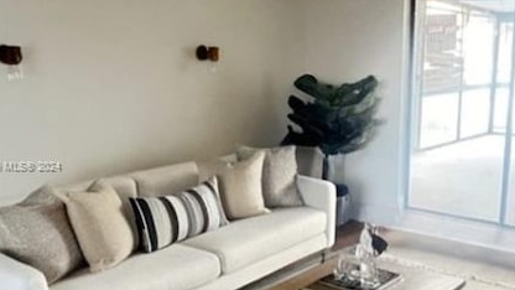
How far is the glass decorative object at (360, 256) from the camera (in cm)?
284.4
